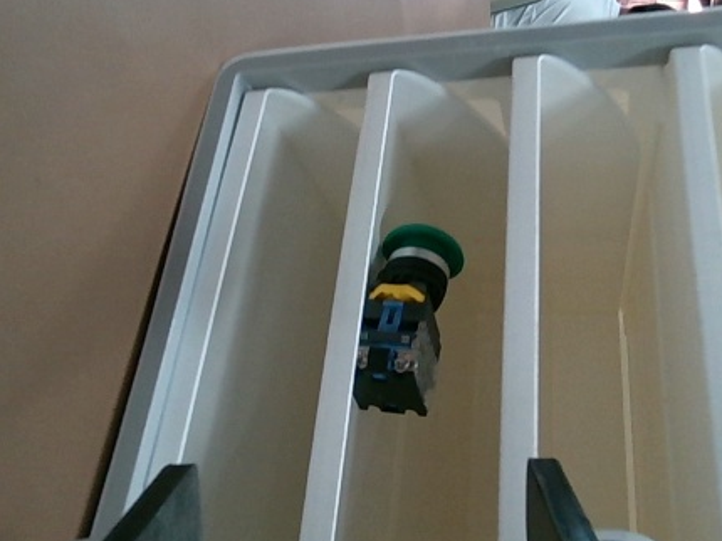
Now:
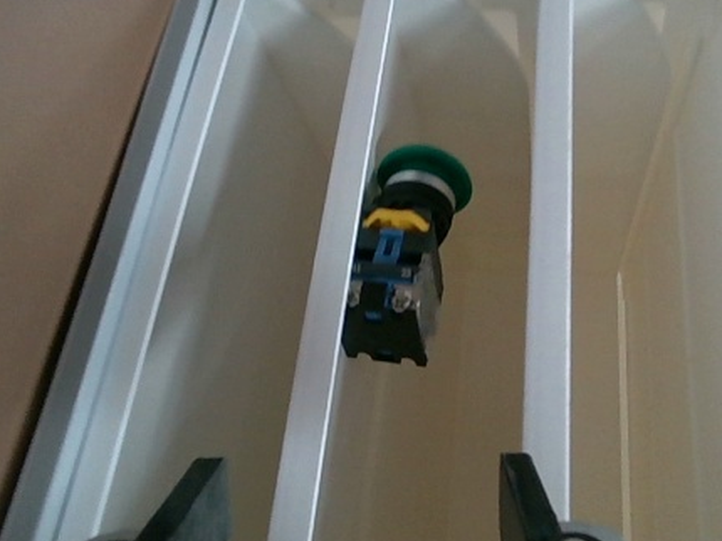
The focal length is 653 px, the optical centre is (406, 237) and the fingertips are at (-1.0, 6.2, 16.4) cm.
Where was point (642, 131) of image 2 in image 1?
[620, 193]
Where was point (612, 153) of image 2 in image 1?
[595, 211]
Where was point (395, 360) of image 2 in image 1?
[400, 411]
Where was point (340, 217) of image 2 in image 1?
[349, 293]
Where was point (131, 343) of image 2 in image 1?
[183, 392]
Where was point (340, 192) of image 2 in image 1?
[349, 269]
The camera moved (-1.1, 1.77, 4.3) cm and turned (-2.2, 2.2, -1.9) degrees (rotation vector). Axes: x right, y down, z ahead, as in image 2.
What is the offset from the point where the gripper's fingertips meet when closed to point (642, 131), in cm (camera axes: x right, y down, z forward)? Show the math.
Same point in image 1: (620, 193)
Lens distortion: small
Without the rotation = (620, 193) rotated by (2.2, -2.2, 1.9) degrees = (595, 175)
Parallax in x = 595 - 642 = -47 px
Pixels from centre = 595 - 406 = 189 px
Depth = (focal length · move right - pixels from centre · move ahead) / parallax = (653 · (-1.1) - 189 · 4.3) / (-47) = (-718.3 - 812.7) / (-47) = -1531 / (-47) = 32.6 cm
Right of the camera = (x - centre x) · depth / focal length = (642 - 406) · 32.6 / 653 = 11.8 cm
Down from the camera = (y - centre y) · depth / focal length = (131 - 237) · 32.6 / 653 = -5.3 cm
Offset = (right, down, depth) - fingertips = (11.8, -5.3, 32.6) - (-1.0, 6.2, 16.4) = (12.8, -11.5, 16.2) cm
Between the fingers? no
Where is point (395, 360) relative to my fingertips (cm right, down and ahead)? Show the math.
Same point in image 1: (400, 411)
Lens distortion: small
Without the rotation = (400, 411) rotated by (2.2, -2.2, 1.9) degrees = (370, 384)
Parallax in x = 370 - 395 = -25 px
Pixels from centre = 370 - 406 = -36 px
Depth = (focal length · move right - pixels from centre · move ahead) / parallax = (653 · (-1.1) - (-36) · 4.3) / (-25) = (-718.3 - (-154.8)) / (-25) = -563.5 / (-25) = 22.5 cm
Right of the camera = (x - centre x) · depth / focal length = (395 - 406) · 22.5 / 653 = -0.4 cm
Down from the camera = (y - centre y) · depth / focal length = (360 - 237) · 22.5 / 653 = 4.2 cm
Offset = (right, down, depth) - fingertips = (-0.4, 4.2, 22.5) - (-1.0, 6.2, 16.4) = (0.6, -2.0, 6.1) cm
Between the fingers? no
